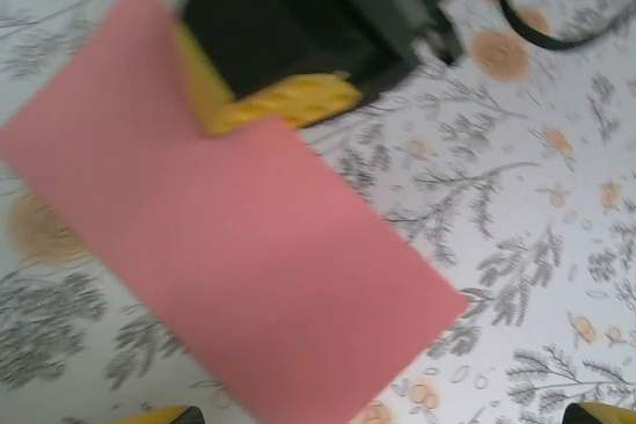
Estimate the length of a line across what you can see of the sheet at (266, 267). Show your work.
Actual span ~ 21.0 cm
Edge pixels: (64, 68), (386, 384)
Span in pixels = sqrt((386 - 64)**2 + (384 - 68)**2) = 451 px
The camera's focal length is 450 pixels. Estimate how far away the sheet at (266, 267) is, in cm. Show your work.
Distance = focal length * actual span / span in pixels = 450 * 21.0 / 451 = 21.0 cm
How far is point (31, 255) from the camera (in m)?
0.19
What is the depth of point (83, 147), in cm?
20.2
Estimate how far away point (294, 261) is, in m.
0.21
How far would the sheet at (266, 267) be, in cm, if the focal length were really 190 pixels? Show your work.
Distance = focal length * actual span / span in pixels = 190 * 21.0 / 451 = 8.8 cm
